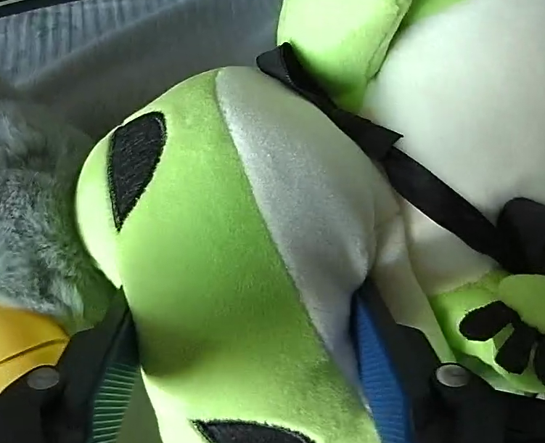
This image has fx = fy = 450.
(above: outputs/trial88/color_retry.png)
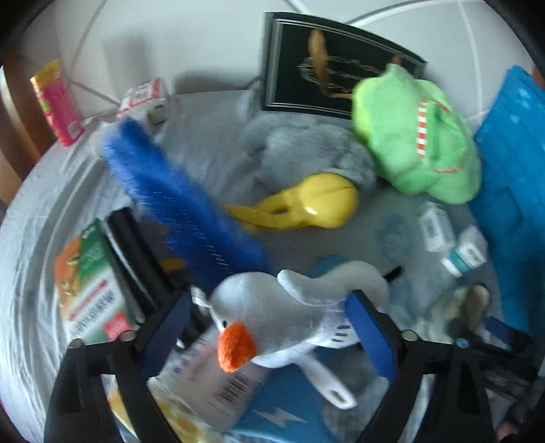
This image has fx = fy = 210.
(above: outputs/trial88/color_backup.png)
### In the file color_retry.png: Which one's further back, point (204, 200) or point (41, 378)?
point (204, 200)

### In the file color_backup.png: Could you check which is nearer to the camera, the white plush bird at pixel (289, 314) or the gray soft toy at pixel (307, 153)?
the white plush bird

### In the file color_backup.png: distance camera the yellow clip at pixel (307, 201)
17.4 centimetres

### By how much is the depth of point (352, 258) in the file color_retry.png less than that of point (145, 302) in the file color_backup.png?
2.8 centimetres

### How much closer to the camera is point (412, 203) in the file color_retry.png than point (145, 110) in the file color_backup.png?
11.7 centimetres

